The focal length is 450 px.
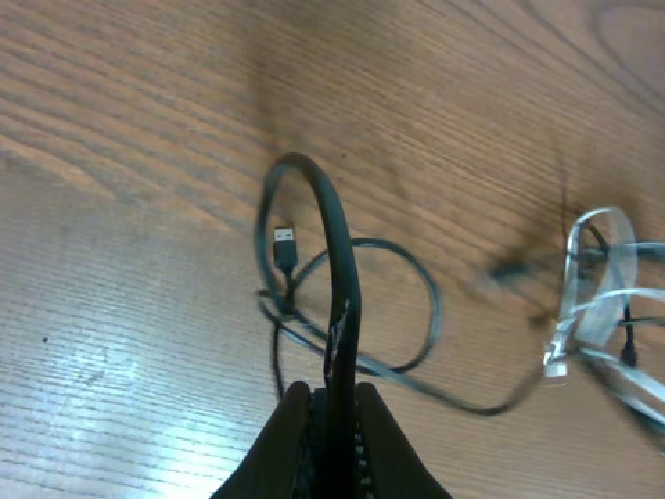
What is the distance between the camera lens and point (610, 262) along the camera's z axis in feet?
1.241

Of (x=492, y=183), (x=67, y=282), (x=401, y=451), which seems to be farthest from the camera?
(x=492, y=183)

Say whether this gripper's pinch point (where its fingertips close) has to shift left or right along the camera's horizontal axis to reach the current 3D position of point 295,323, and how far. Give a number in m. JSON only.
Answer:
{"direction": "left", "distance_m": 0.024}

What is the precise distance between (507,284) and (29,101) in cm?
34.2

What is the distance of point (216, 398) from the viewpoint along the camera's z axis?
0.294 metres

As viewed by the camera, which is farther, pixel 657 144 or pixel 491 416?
pixel 657 144

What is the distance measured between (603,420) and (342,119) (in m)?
0.341

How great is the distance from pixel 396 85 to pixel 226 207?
0.145m

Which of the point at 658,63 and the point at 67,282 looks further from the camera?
the point at 658,63

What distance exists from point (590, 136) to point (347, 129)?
8.24 inches

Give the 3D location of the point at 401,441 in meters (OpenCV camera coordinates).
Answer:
(0.010, 0.029, 0.069)

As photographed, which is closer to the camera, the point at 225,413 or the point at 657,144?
the point at 225,413

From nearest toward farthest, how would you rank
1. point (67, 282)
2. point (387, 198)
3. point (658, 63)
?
point (67, 282), point (387, 198), point (658, 63)

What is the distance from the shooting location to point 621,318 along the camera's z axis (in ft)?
1.267

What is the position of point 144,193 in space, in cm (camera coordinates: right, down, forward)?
(-11.4, -3.4, 27.3)

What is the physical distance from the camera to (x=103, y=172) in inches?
10.47

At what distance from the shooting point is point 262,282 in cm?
29.7

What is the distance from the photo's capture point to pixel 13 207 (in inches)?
10.01

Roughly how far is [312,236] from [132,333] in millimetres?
129

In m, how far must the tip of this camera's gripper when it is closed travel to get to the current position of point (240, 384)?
0.219

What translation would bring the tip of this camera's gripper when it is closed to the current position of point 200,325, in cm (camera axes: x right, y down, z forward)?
(-8.4, 1.5, 19.3)

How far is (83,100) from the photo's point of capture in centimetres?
26.1

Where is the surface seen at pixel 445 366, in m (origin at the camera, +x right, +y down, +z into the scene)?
(0.085, 0.089, 0.341)

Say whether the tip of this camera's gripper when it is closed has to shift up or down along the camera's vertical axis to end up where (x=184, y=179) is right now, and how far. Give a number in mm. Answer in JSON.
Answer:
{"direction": "up", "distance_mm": 77}

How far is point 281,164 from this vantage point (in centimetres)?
29.5

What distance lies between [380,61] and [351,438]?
0.930 ft

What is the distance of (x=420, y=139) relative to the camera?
0.322m
